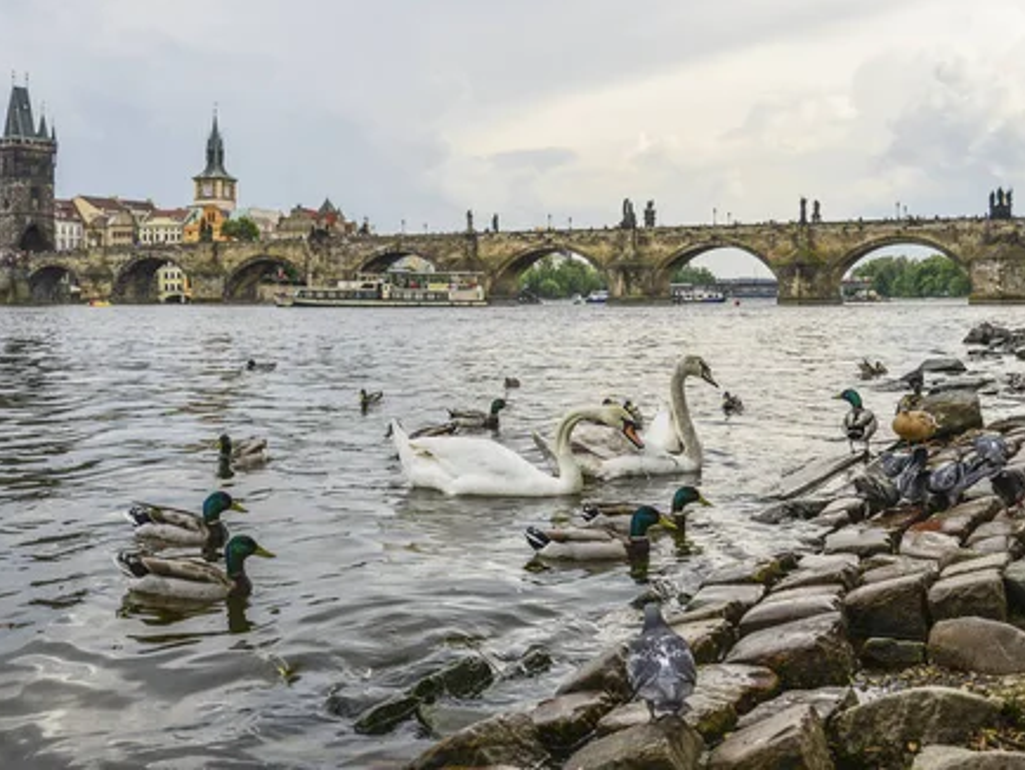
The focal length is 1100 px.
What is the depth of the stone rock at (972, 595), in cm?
494.5
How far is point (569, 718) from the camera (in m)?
4.281
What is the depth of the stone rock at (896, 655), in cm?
469.9
